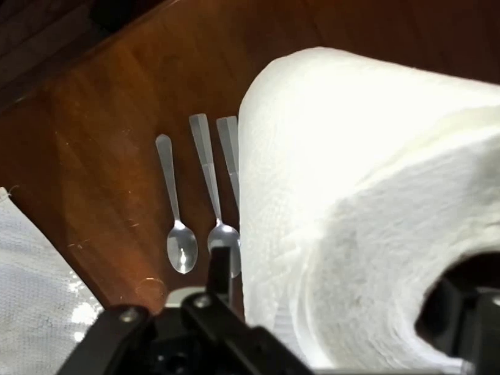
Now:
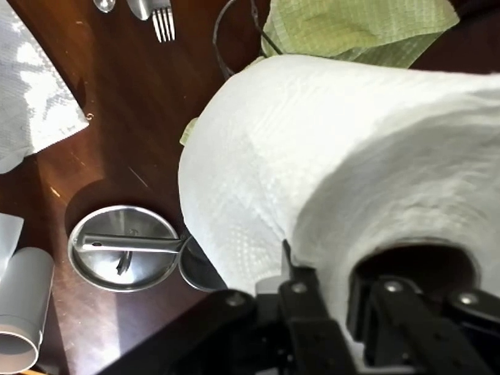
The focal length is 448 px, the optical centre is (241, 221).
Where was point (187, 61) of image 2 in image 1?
hidden
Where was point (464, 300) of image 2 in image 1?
on the gripper
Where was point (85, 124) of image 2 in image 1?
out of view
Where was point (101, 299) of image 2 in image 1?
out of view
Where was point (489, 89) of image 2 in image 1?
moved
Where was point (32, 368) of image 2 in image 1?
out of view
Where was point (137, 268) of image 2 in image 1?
out of view
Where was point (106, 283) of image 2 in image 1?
out of view
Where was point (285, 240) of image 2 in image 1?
moved
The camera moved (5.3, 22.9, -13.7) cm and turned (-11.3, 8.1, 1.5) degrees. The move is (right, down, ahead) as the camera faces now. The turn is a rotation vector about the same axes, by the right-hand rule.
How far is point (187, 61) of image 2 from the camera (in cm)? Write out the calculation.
Match in image 1: hidden, so can't triangulate
Depth by eye ≈ 62.4 cm
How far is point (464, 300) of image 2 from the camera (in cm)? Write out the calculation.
Match in image 1: it moves with the camera, so can't triangulate
Depth by eye ≈ 11.9 cm
